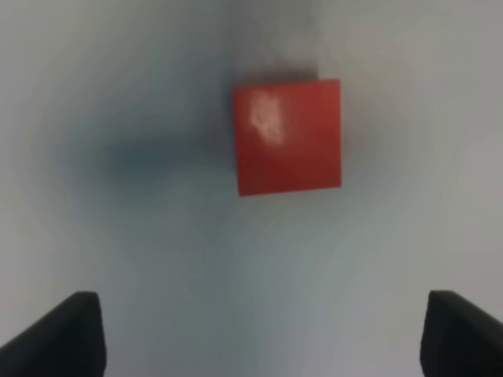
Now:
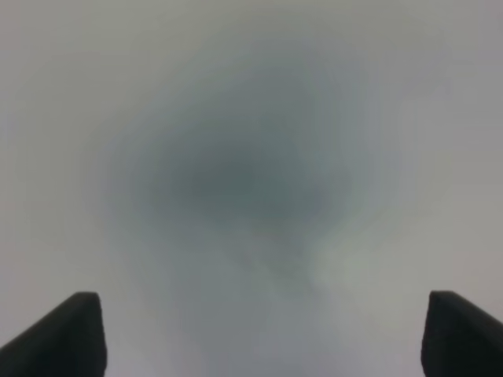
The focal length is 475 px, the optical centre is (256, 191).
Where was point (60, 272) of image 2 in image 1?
out of view
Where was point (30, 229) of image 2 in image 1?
out of view
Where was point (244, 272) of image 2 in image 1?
[232, 47]
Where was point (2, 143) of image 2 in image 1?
out of view
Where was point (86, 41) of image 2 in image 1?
out of view
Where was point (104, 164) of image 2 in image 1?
out of view
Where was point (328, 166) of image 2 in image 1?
out of view
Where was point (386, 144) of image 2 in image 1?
out of view
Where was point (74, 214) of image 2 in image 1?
out of view
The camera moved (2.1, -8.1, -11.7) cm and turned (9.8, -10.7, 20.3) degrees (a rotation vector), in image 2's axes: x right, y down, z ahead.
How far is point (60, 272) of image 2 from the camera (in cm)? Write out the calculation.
Same point in image 1: out of view, so can't triangulate
Estimated depth: about 33.1 cm
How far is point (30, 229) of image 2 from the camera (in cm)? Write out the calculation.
Same point in image 1: out of view, so can't triangulate
Estimated depth: about 33.0 cm
